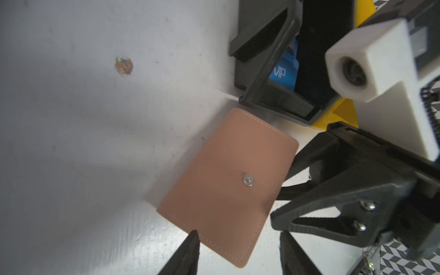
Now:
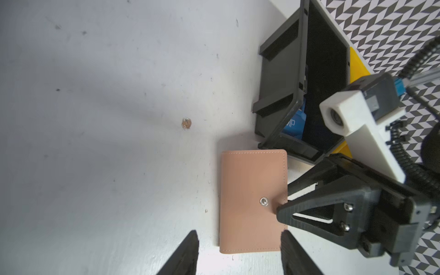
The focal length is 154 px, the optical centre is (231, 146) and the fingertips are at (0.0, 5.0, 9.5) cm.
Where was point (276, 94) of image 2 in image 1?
[262, 19]
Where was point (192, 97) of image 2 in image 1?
[131, 23]
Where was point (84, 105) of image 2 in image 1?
out of view
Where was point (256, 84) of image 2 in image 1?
[233, 12]
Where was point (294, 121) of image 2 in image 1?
[285, 70]
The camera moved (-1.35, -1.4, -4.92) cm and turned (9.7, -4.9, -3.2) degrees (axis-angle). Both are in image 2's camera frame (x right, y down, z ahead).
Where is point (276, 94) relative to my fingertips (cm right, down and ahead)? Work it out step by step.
Same point in image 1: (262, 19)
Lens distortion: small
With the camera's turn undone = (262, 19) rotated by (-9.7, 4.9, 3.2) degrees = (277, 58)
Disparity in y = 58 - 94 = -36 px
Pixels from centre = 58 - 146 = -88 px
Depth = (focal length * move down - pixels from centre * move ahead) / disparity = (154 * (-1.4) - (-88) * (-4.92)) / (-36) = (-215.6 - 432.96) / (-36) = -648.56 / (-36) = 18.0 cm
Right of the camera ≈ 5.2 cm
Down from the camera ≈ -5.8 cm
From the fingertips = (right, down, depth) - fingertips = (5.2, -5.8, 18.0) - (0.0, 5.0, 9.5) = (5.2, -10.8, 8.5) cm
Between the fingers? no
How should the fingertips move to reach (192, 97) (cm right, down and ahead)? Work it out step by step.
Same point in image 1: (131, 23)
Lens distortion: small
With the camera's turn undone = (131, 23) rotated by (-9.7, 4.9, 3.2) degrees = (163, 61)
Disparity in y = 61 - 97 = -36 px
Pixels from centre = 61 - 146 = -85 px
Depth = (focal length * move down - pixels from centre * move ahead) / disparity = (154 * (-1.4) - (-85) * (-4.92)) / (-36) = (-215.6 - 418.2) / (-36) = -633.8 / (-36) = 17.6 cm
Right of the camera ≈ -4.5 cm
Down from the camera ≈ -5.3 cm
From the fingertips = (right, down, depth) - fingertips = (-4.5, -5.3, 17.6) - (0.0, 5.0, 9.5) = (-4.5, -10.3, 8.1) cm
Between the fingers? no
